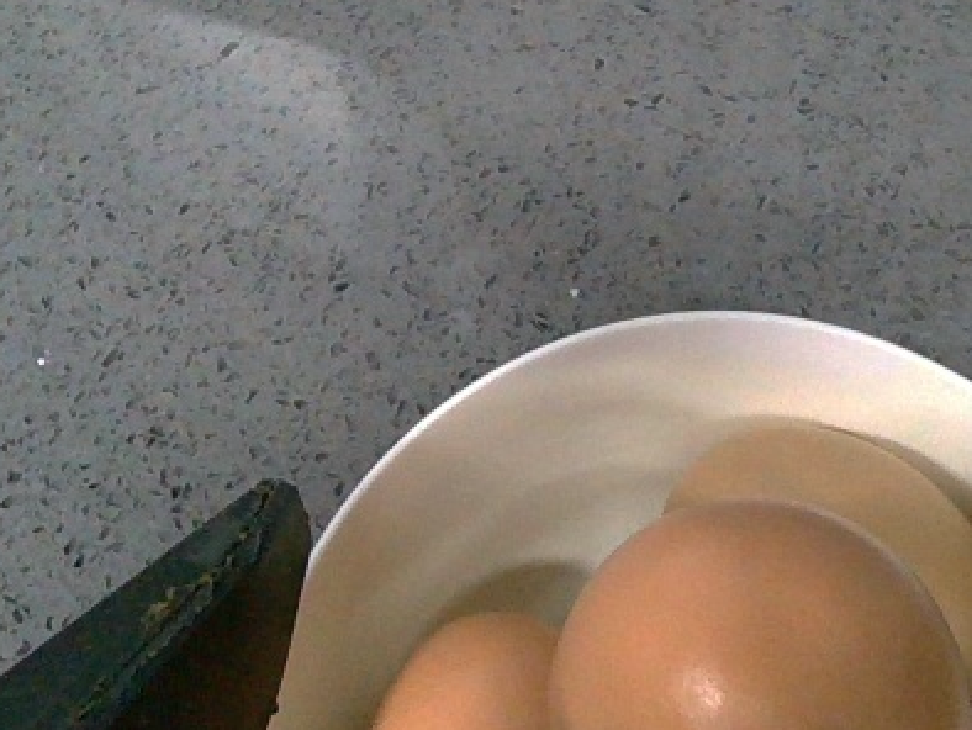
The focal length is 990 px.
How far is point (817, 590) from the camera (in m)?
0.094
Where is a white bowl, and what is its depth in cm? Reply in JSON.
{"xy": [514, 489], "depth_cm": 14.8}
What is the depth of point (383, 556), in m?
0.134
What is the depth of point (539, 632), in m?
0.134
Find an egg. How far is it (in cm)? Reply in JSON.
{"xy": [761, 706], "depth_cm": 8.8}
